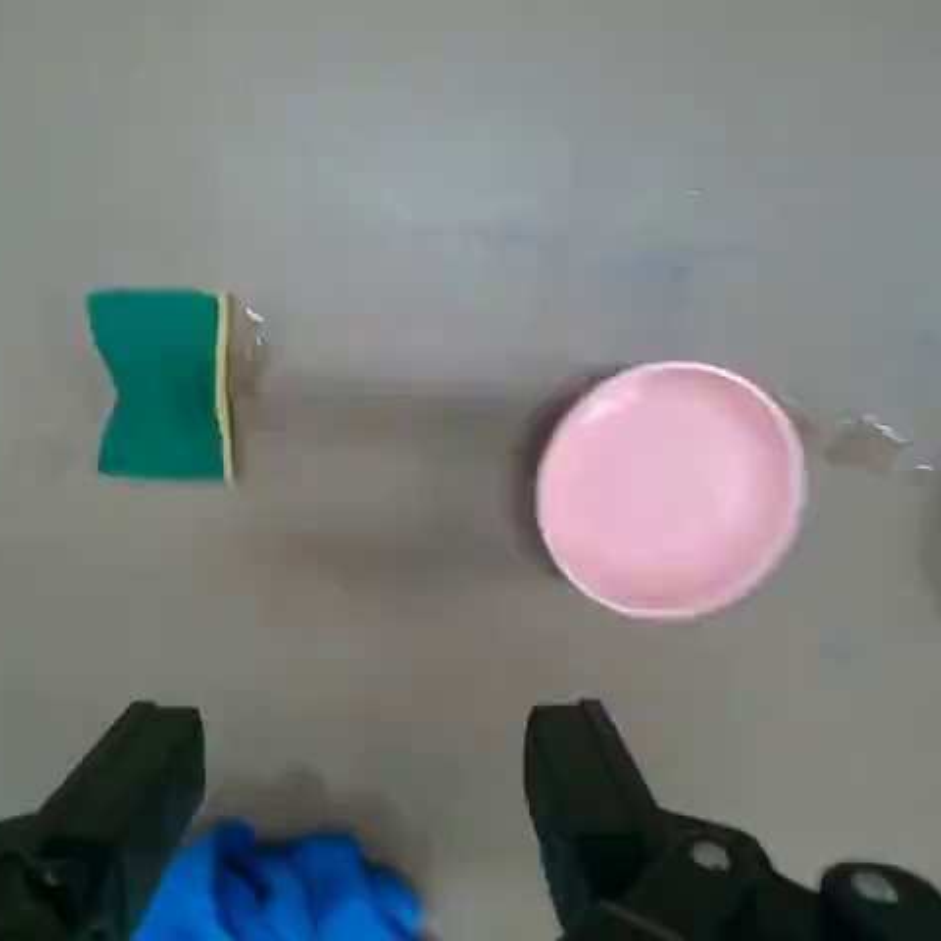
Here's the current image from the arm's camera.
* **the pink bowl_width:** 13.7 centimeters.
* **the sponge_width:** 6.3 centimeters.
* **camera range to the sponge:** 40.4 centimeters.
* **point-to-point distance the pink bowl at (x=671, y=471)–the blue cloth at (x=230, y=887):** 37.3 centimeters.
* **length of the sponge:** 10.3 centimeters.
